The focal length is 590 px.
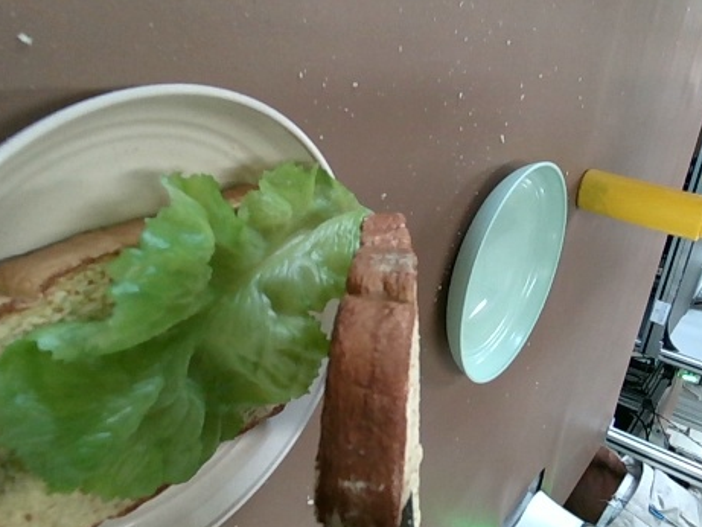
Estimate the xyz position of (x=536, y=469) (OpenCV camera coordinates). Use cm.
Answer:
(30.9, 34.4, 94.0)

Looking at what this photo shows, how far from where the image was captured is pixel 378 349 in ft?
0.403

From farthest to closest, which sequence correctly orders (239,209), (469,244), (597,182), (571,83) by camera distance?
(597,182)
(571,83)
(469,244)
(239,209)

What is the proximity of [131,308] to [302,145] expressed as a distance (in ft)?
0.360

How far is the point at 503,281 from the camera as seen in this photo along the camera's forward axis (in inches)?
21.05

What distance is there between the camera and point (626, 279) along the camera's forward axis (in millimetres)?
1066

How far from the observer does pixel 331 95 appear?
298mm

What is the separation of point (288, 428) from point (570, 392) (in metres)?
0.774

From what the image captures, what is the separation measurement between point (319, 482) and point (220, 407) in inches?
5.58

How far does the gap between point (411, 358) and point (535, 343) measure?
2.024 feet

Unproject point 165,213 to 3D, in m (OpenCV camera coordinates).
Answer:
(-0.060, -0.016, 0.200)

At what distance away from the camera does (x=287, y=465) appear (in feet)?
1.182

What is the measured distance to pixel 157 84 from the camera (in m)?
0.225

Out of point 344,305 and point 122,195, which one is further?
point 122,195

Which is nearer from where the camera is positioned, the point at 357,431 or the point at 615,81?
the point at 357,431

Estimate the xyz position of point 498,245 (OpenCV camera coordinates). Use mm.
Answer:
(127, -15, 501)

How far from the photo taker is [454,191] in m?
0.426

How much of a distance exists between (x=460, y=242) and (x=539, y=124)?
0.144m

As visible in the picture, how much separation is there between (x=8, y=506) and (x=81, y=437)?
0.114ft

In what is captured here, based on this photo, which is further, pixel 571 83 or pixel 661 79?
pixel 661 79

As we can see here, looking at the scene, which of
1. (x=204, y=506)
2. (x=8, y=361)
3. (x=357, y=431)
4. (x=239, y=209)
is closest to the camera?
(x=357, y=431)

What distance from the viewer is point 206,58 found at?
0.782ft

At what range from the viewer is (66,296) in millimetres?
196
